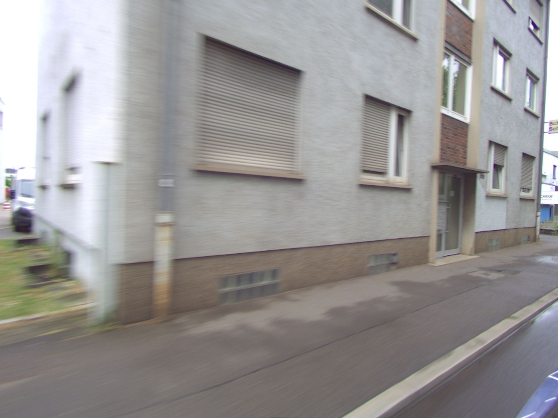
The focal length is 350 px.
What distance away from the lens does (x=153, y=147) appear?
12.7ft

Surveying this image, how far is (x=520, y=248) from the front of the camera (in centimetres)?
1118

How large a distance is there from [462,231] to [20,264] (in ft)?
34.2

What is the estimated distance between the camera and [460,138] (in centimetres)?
918

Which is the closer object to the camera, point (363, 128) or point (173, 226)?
point (173, 226)

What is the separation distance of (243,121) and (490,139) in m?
8.60

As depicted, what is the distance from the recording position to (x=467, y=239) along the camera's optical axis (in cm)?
963

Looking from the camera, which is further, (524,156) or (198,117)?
(524,156)

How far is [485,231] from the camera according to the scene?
1025 centimetres

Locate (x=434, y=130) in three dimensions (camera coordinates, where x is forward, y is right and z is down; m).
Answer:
(7.90, 3.55, -1.74)

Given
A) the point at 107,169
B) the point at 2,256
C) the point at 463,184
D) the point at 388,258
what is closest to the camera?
the point at 107,169

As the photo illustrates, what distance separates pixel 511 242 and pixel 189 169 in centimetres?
1171

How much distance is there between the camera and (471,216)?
9.55 metres

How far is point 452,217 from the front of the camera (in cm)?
897

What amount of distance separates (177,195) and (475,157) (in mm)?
8586

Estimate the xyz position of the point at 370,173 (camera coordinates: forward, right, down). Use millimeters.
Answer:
(6660, 1770, -656)

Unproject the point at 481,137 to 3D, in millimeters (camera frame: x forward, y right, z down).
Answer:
(9592, 5639, -1916)

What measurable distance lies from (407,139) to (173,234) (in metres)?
5.51

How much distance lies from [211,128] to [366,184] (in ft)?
10.5

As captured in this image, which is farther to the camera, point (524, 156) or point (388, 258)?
point (524, 156)

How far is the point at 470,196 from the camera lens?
9.55 m

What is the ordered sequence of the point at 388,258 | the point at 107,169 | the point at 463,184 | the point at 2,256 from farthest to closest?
the point at 463,184, the point at 2,256, the point at 388,258, the point at 107,169

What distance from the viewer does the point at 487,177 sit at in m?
10.1
